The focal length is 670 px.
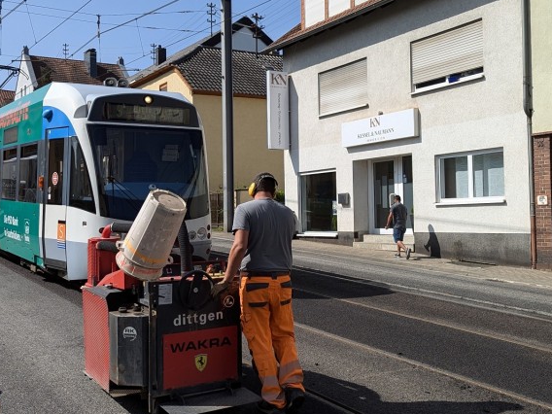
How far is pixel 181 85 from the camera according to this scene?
34.8 m

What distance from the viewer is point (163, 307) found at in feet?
16.6

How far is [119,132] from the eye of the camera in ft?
33.9

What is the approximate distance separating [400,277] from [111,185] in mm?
6197

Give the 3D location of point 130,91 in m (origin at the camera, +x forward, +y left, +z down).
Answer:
(10.71, 2.28, -1.81)

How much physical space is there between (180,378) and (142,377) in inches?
11.3

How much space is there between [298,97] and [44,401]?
1857cm

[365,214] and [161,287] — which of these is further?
[365,214]

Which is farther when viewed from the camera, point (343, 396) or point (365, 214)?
point (365, 214)

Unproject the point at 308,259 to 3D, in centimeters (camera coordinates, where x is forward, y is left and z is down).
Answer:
(1659, -81, 131)

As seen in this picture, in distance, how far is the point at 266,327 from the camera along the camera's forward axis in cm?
527

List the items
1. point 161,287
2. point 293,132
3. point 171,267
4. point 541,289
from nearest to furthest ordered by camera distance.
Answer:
point 161,287 → point 171,267 → point 541,289 → point 293,132

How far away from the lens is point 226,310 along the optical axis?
538 centimetres

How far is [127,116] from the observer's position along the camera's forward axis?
10479 mm

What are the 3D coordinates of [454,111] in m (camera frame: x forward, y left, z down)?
(17.02, -4.51, -2.41)

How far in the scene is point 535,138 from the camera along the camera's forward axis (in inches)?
585

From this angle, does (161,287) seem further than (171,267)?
No

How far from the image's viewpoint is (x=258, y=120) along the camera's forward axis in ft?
116

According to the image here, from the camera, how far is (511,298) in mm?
10850

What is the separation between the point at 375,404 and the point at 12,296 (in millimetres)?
7098

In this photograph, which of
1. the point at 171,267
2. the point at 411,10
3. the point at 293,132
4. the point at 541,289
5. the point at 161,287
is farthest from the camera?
the point at 293,132

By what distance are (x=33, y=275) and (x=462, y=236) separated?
1009 centimetres

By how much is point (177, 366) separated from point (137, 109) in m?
6.25
